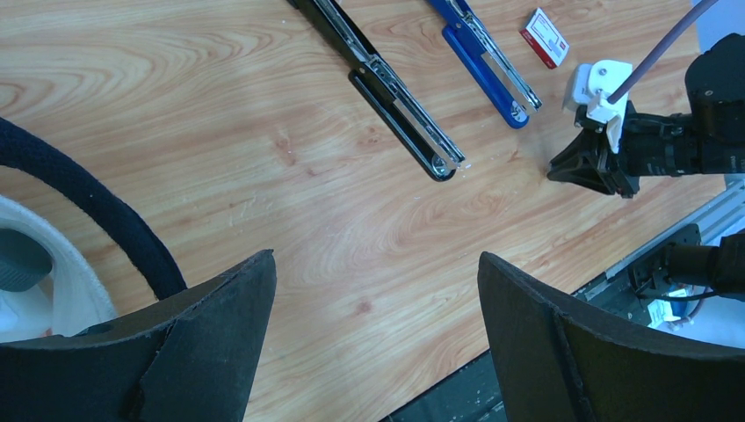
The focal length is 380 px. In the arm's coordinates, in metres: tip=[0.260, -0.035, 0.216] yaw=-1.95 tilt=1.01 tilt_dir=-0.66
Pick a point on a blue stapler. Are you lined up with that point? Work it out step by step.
Blue stapler: pixel (510, 94)
Going straight down, the gripper lands at: (280, 246)
Error right in the picture: about 0.256 m
Error up in the picture: about 0.177 m
Picture right, in the arm's axes = (cos(yaw), sin(yaw)) = (cos(-1.95), sin(-1.95)) = (-0.370, -0.929)
Picture up, in the arm's axes = (-sin(yaw), cos(yaw)) = (0.929, -0.370)
Move = error right * picture right + error up * picture up = 0.256 * (-0.370, -0.929) + 0.177 * (0.929, -0.370) = (0.070, -0.303) m
Goal = tip + move = (0.260, -0.035) + (0.070, -0.303) = (0.330, -0.338) m
Distance to move = sqrt(0.070^2 + (-0.303)^2) = 0.311 m
Lined up (within 0.02 m)? 0.311 >= 0.02, so no
